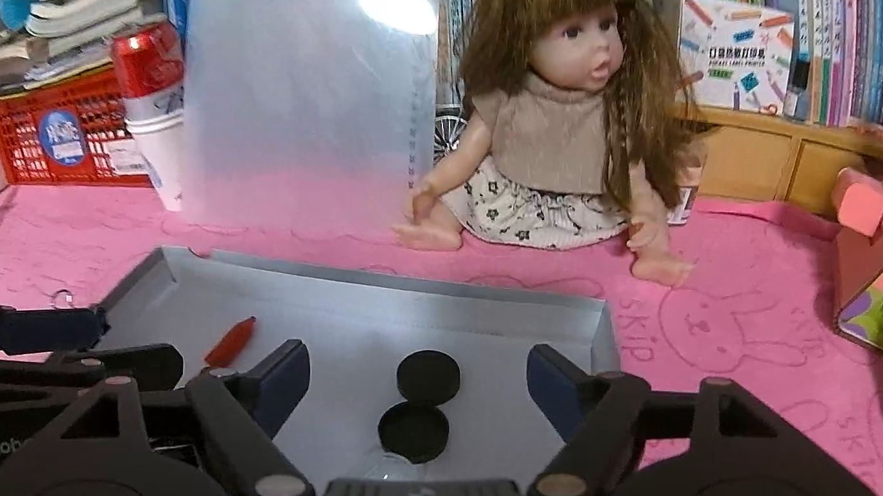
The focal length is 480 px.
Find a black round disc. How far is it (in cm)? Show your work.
Pixel: (426, 376)
Opposite edges: (396, 377), (460, 377)
Size in the image = 460 - 396 = 64 px
True size ≈ 3.3 cm
Distance = focal length · true size / size in the image = 480 · 3.3 / 64 = 24.8 cm
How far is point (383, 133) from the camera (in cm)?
37.7
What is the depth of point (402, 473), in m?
0.201
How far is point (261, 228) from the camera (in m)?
0.394
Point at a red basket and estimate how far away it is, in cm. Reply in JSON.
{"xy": [64, 132], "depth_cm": 47.9}
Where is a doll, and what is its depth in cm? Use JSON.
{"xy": [570, 153], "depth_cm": 33.1}
